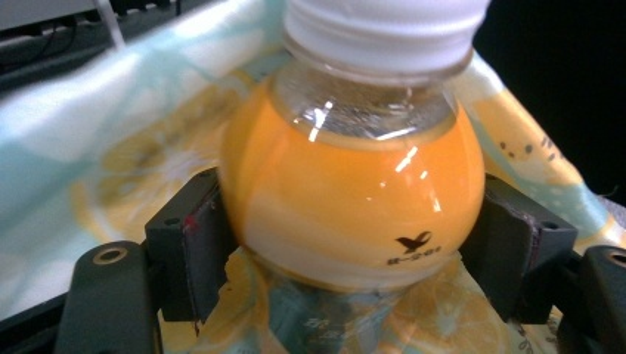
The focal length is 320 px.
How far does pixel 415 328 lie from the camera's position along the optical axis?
16.0 centimetres

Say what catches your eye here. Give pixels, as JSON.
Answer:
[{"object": "orange juice bottle", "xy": [352, 195]}, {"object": "white cap", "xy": [384, 34]}]

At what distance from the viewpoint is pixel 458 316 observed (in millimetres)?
150

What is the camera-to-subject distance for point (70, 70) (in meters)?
1.384

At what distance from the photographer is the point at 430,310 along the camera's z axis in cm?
15.7

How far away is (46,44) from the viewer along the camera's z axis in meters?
1.487

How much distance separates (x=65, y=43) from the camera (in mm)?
1510

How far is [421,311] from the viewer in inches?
6.27

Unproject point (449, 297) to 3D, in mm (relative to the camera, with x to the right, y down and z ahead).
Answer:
(65, 57, 149)

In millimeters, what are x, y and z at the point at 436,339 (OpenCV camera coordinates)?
(62, 81, 157)

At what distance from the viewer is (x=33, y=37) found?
1461mm
